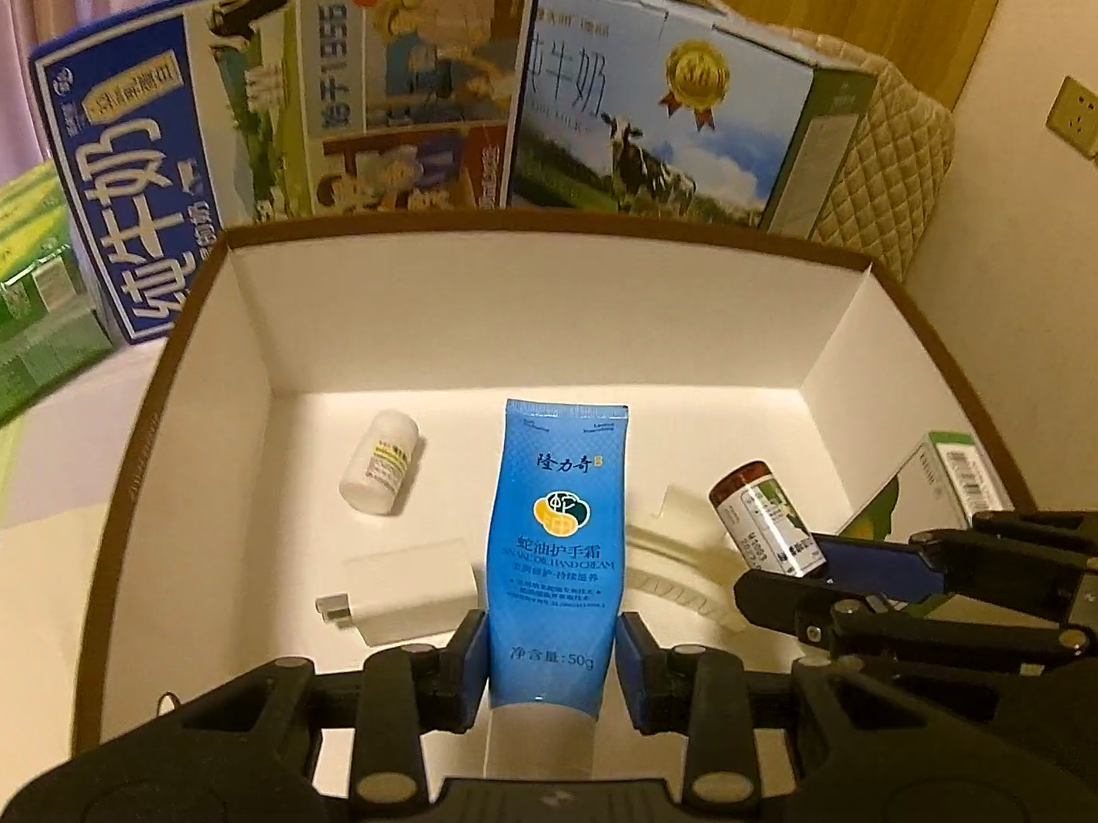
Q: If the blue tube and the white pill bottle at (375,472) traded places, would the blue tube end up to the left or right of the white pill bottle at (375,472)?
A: left
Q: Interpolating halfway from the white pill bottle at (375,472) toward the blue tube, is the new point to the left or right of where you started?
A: right
